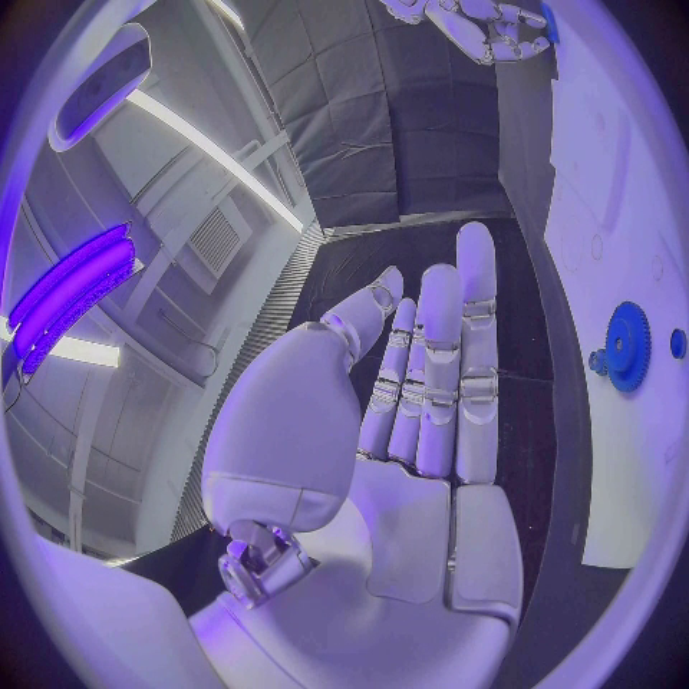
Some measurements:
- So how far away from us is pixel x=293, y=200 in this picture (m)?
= 2.17
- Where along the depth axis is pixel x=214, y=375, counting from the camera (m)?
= 1.23
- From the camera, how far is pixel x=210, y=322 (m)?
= 1.50
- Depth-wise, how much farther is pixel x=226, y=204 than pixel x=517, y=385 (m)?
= 0.97
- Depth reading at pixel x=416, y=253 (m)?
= 0.98
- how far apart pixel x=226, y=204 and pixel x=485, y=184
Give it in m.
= 2.18
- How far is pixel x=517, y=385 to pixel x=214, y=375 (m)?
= 1.75
